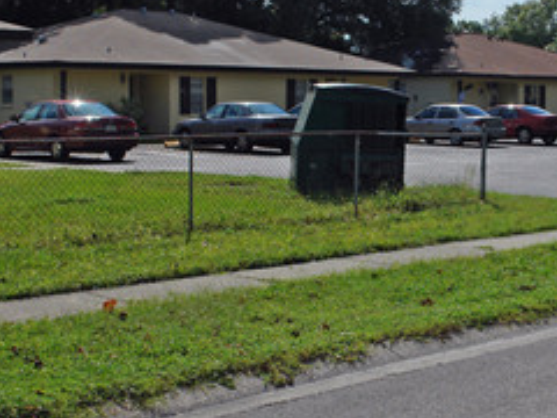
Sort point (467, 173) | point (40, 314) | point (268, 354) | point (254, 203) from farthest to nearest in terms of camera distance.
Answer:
point (467, 173)
point (254, 203)
point (40, 314)
point (268, 354)

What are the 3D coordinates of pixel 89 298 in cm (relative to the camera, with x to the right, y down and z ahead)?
(-157, 74, 891)

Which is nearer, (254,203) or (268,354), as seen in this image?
(268,354)

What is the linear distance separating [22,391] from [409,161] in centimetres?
1564

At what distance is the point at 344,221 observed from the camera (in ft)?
43.6

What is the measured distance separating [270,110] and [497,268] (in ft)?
63.1

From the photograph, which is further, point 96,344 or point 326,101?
point 326,101

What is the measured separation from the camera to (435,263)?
10.5m

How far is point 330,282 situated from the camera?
9.41m

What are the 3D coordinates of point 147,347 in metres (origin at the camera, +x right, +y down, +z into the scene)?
(-0.87, 0.92, 7.08)

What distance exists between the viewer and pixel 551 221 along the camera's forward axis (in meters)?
13.7

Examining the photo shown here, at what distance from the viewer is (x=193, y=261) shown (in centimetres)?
1033

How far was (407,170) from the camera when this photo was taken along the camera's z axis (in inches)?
758

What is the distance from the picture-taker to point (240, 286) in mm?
9229

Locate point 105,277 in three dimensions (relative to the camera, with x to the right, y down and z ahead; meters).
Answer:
(-1.55, 0.61, 9.58)

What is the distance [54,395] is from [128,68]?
2984 cm

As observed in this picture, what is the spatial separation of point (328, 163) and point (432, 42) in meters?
40.3

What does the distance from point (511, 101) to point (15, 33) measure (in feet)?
111

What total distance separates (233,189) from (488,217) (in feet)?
14.3

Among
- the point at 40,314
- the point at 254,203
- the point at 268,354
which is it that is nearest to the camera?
the point at 268,354

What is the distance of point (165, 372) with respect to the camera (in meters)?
6.50

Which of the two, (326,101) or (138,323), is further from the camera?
(326,101)

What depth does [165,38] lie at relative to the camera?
39.7 metres
